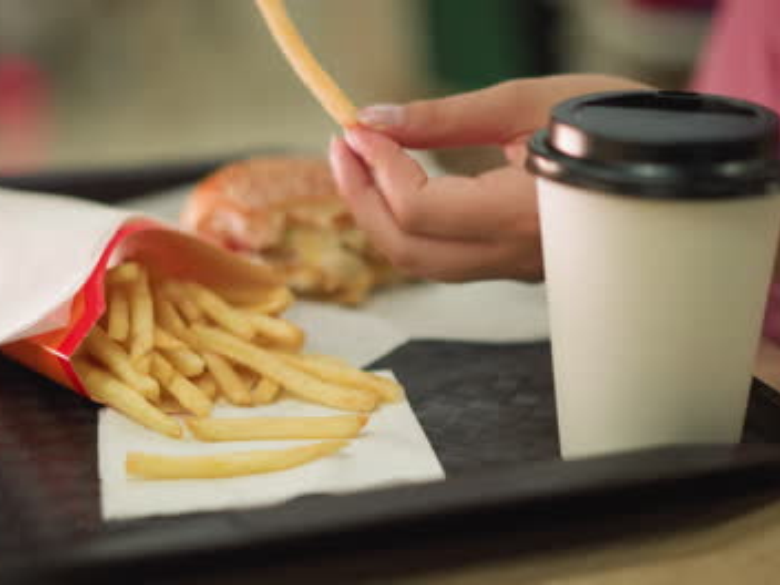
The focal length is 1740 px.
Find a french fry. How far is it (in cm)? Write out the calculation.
Pixel: (227, 462)
Edge pixels: (125, 468), (346, 444)
Apparent size = sqrt((346 - 125)^2 + (468 - 444)^2) = 222 px
Real size: about 7.7 cm
Distance = focal length * real size / apparent size = 1740 * 7.7 / 222 = 60.4 cm
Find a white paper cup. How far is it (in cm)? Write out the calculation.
Pixel: (657, 262)
Edge pixels: (634, 448), (674, 94)
Apparent size = sqrt((674 - 634)^2 + (448 - 94)^2) = 356 px
Real size: about 11.4 cm
Distance = focal length * real size / apparent size = 1740 * 11.4 / 356 = 55.7 cm
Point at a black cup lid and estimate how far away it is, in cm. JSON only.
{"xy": [665, 147], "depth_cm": 53.2}
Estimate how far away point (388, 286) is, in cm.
85.6
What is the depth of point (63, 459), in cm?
62.2
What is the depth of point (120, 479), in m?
0.60
